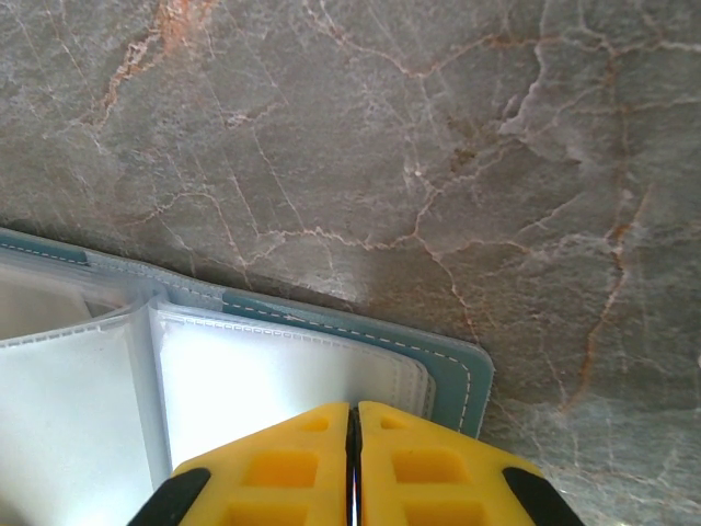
the surface at x=405, y=430 distance to camera	3 inches.
the surface at x=390, y=34 camera distance	3 inches.
camera-to-surface at x=520, y=304 distance	3 inches.
more remote of the surface at x=181, y=453 and the surface at x=668, y=182	The surface at x=181, y=453.
camera range to the surface at x=206, y=24	3 inches.
distance between the surface at x=405, y=430 and the surface at x=206, y=24	3 inches.
